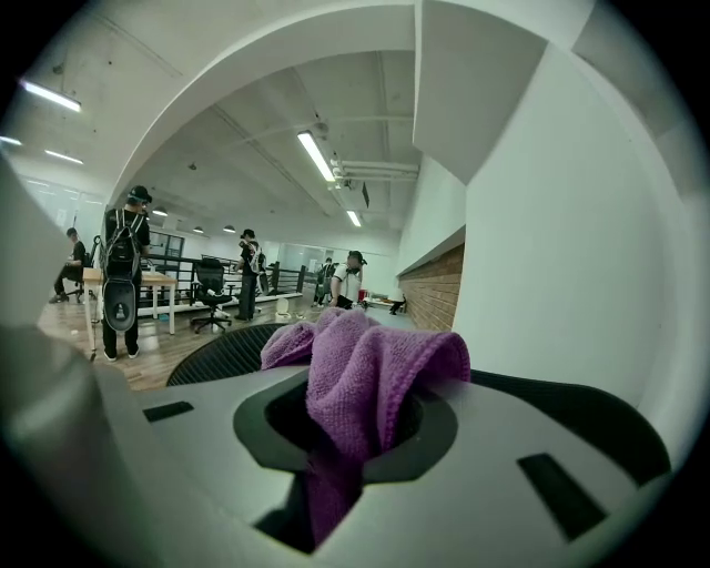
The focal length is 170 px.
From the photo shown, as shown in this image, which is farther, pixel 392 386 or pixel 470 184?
pixel 470 184

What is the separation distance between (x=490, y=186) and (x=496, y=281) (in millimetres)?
207

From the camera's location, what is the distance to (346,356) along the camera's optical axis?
0.080 m

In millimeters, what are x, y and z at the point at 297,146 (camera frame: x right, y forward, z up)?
(-950, 2382, 2306)

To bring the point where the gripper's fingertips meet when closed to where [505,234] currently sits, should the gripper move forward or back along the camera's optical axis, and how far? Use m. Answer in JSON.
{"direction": "forward", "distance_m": 0.125}

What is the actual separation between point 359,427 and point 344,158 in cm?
336.5

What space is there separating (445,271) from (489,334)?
3.094ft

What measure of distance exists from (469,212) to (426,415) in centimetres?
50.4

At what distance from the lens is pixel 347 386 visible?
0.070 meters

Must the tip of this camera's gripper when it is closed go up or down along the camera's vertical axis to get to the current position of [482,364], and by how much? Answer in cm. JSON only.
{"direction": "down", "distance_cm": 10.7}

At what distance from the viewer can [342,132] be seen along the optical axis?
1.990 meters

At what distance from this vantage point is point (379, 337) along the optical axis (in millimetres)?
80

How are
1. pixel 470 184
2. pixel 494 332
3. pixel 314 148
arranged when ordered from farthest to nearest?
pixel 314 148, pixel 470 184, pixel 494 332

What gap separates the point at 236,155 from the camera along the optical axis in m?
2.465

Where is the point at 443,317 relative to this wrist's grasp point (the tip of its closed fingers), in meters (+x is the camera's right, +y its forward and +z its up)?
(0.604, 0.893, -0.203)

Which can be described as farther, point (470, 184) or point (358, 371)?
point (470, 184)

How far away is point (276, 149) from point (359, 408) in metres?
3.684

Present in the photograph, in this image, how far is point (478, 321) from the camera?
11.52 inches

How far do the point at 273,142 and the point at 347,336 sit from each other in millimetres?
3548

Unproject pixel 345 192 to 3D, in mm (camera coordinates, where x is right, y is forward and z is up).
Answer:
(-137, 3144, 1750)

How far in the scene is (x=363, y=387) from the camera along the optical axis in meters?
0.069

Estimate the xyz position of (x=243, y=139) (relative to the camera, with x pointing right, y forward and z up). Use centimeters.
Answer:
(-187.8, 204.9, 241.4)

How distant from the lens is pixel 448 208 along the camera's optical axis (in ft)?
2.450

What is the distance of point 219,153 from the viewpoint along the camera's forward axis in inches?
89.43

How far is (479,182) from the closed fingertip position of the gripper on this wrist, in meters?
0.486

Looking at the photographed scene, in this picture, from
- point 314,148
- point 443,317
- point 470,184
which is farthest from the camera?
point 314,148
